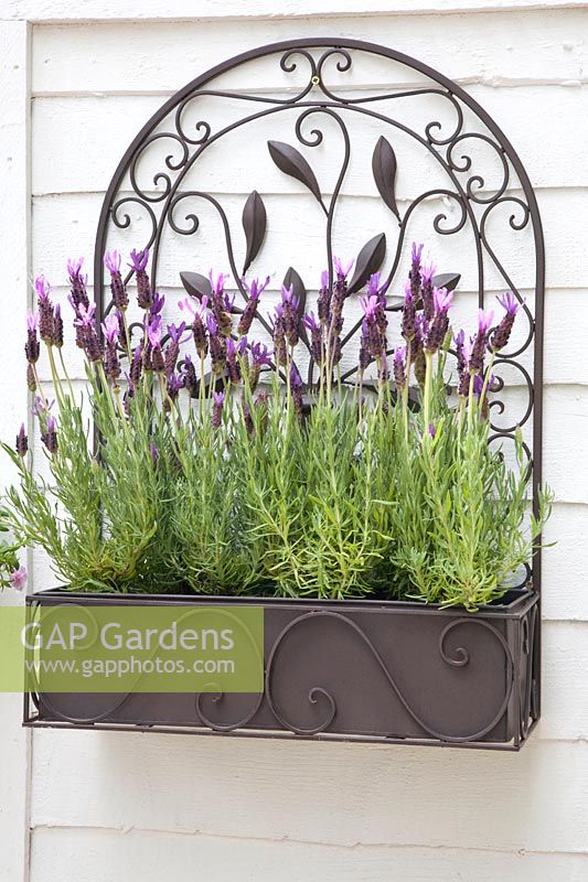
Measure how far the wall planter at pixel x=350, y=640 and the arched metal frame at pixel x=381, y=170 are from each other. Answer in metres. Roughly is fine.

around 0.5 meters

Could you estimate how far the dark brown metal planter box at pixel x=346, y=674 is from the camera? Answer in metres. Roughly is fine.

around 1.6 meters

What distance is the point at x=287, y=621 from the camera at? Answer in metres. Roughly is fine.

around 1.6 meters

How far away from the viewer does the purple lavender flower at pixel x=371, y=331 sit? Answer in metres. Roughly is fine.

around 1.6 meters

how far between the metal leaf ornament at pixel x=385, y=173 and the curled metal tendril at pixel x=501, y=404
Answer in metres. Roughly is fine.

around 0.3 meters

